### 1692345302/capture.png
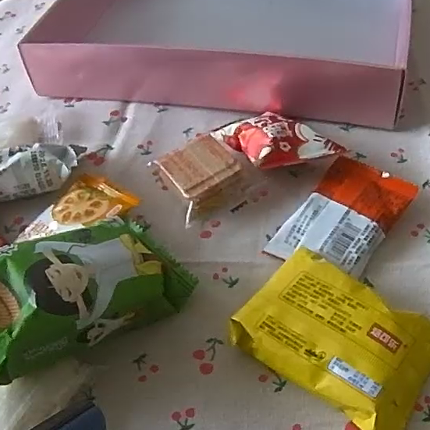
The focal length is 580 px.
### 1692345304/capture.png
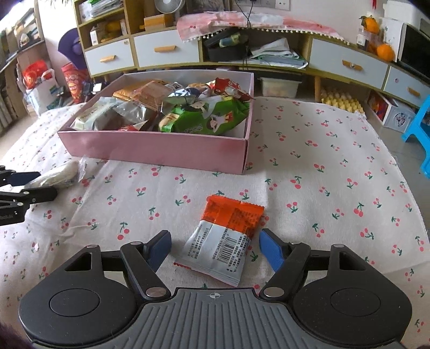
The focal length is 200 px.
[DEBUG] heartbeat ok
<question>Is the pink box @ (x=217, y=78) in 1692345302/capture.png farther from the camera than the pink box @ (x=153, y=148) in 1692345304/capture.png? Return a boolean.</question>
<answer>true</answer>
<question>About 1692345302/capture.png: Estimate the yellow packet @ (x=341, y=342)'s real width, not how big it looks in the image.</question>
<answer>~5 centimetres</answer>
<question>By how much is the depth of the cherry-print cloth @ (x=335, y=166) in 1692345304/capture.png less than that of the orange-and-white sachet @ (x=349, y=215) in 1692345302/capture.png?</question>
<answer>9 centimetres</answer>
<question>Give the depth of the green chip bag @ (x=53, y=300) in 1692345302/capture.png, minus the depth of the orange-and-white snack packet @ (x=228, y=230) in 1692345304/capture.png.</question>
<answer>6 centimetres</answer>
